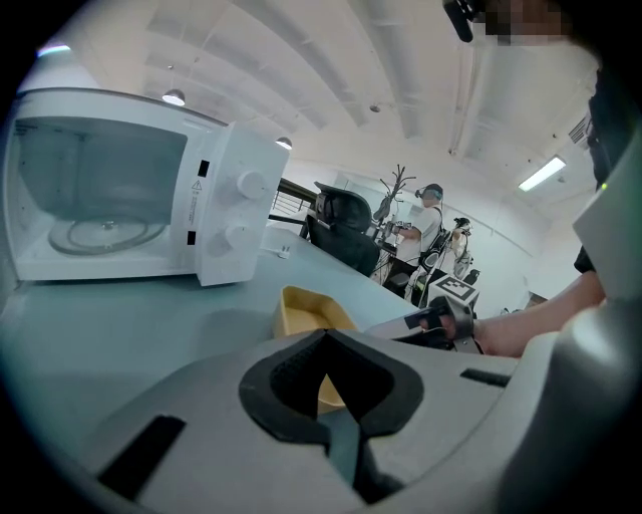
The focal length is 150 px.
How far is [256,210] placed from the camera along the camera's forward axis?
216 mm

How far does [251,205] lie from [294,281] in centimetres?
21.5

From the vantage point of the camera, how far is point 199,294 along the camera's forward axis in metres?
0.201

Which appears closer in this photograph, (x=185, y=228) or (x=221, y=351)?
(x=221, y=351)

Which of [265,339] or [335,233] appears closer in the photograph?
[265,339]

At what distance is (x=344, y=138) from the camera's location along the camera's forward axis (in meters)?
3.997

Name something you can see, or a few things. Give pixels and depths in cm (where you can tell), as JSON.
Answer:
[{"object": "yellow container", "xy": [300, 311], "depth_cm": 24.5}, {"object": "glass turntable", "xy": [101, 232]}, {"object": "person", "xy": [425, 226]}]

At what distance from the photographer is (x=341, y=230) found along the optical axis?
2.084ft

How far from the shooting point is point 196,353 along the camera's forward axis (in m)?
0.124

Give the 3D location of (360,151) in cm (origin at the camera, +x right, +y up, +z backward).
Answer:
(113.2, 307.2, -390.5)

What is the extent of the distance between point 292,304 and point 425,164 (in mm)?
4609

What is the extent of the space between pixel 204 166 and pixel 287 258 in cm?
35.5

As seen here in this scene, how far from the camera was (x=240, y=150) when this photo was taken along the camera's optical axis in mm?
155

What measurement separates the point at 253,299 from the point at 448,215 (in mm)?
4354

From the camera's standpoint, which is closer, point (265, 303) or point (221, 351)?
point (221, 351)

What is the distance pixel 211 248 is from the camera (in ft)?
0.623

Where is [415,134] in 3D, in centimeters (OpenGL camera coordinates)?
(238.4, 308.8, -288.9)

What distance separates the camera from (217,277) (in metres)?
0.216
